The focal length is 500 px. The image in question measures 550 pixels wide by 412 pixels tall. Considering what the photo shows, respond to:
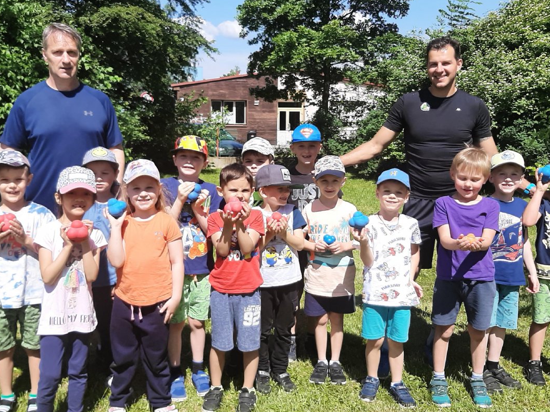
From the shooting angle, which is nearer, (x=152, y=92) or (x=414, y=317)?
(x=414, y=317)

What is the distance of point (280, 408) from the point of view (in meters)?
3.90

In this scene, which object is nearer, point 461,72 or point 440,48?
point 440,48

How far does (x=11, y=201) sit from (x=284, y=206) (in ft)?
6.61

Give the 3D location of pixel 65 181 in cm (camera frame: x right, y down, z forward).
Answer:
(-139, -16, 329)

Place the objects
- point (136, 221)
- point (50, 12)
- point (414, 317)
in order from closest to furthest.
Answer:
point (136, 221)
point (414, 317)
point (50, 12)

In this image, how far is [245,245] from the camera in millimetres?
3686

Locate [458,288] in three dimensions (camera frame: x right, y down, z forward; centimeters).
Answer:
(145, 65, 399)

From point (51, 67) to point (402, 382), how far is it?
12.1 feet

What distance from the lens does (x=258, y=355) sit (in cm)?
396

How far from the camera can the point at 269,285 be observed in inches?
158

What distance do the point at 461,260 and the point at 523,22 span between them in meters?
17.7

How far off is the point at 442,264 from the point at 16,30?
466 inches

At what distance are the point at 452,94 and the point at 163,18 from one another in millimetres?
15521

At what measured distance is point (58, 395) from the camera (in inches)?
159

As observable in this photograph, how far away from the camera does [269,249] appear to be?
4063 millimetres

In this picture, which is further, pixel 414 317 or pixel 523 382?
pixel 414 317

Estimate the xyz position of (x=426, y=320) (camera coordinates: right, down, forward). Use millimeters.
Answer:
(1803, 1357, 5984)

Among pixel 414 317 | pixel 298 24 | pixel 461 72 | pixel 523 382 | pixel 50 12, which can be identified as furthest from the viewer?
pixel 298 24

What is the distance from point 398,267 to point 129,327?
6.78 feet

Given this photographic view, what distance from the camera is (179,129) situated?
2000 centimetres

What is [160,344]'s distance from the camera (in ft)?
11.7

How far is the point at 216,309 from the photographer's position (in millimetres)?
3796
